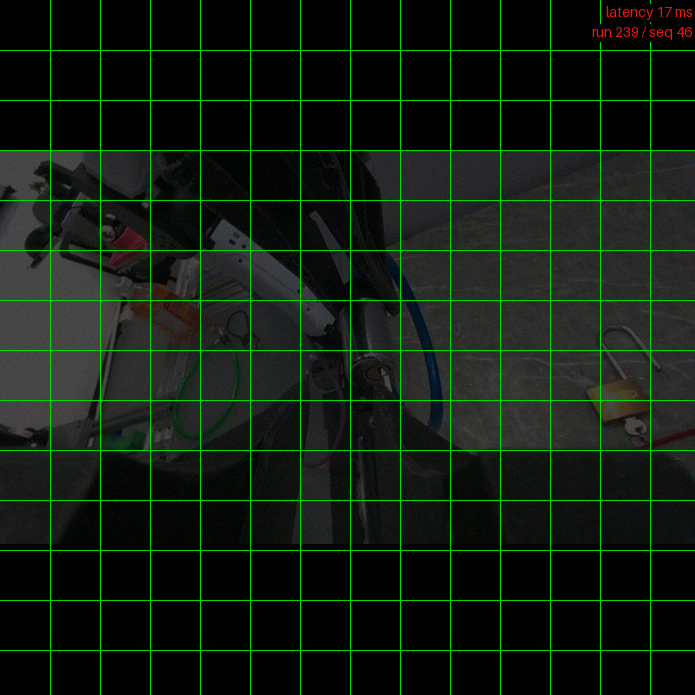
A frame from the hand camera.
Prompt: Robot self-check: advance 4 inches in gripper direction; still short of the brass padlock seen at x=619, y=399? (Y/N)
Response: Y

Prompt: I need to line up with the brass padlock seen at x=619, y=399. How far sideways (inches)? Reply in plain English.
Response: The horizontal offset in the image from the tool tip to the brass padlock seen at x=619, y=399 is 13.2 inches right.

